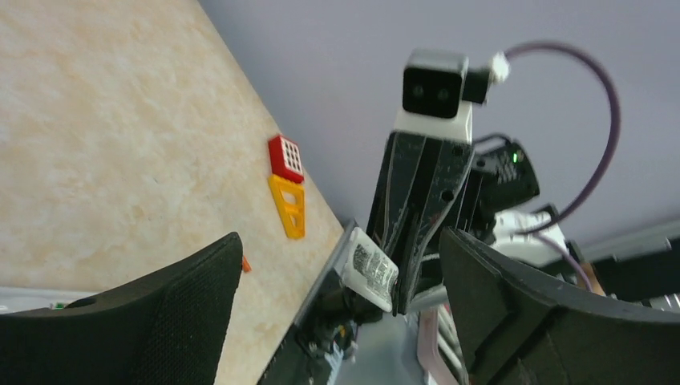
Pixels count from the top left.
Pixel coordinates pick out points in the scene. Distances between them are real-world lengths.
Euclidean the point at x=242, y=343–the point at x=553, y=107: 28.1 in
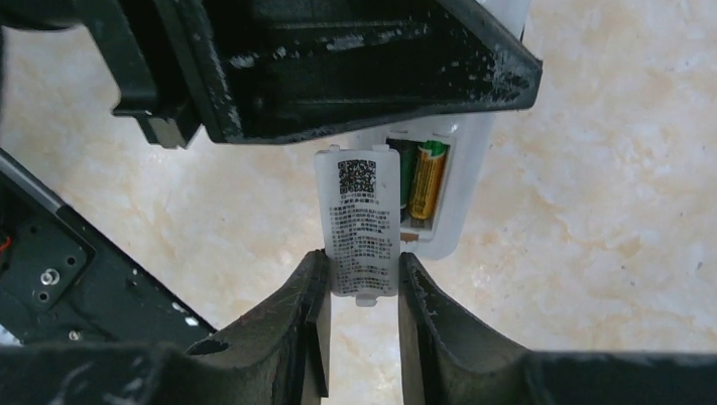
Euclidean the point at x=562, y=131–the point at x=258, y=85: 11.4 in
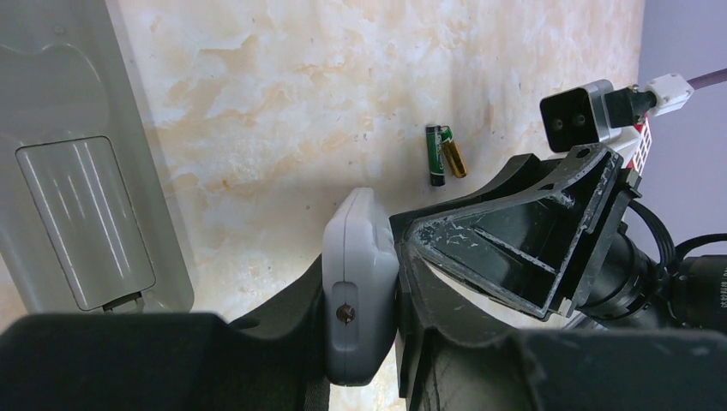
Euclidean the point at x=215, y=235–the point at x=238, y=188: 1.0 in
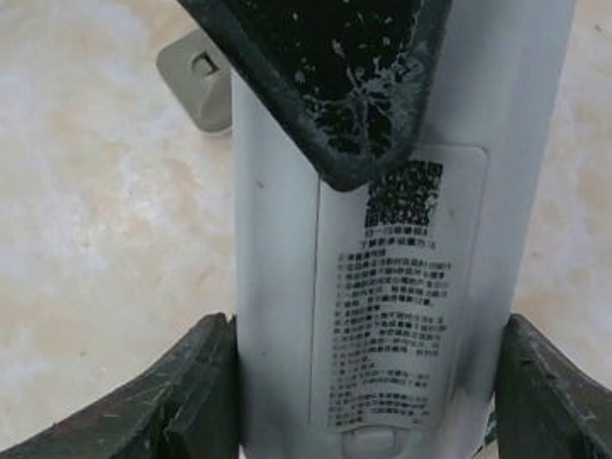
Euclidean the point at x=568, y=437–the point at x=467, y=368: 1.5 in
